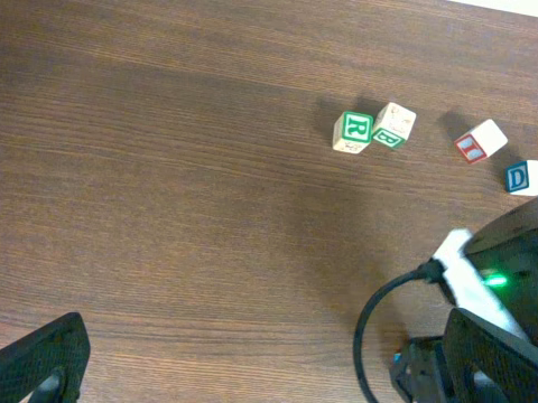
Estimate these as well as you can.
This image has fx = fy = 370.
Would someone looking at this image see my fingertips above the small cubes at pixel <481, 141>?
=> no
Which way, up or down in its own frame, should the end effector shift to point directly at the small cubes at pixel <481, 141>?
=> down
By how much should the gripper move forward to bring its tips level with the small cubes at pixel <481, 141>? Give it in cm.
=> 28.9
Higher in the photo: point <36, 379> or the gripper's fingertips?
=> the gripper's fingertips
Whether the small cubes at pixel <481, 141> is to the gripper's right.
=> yes
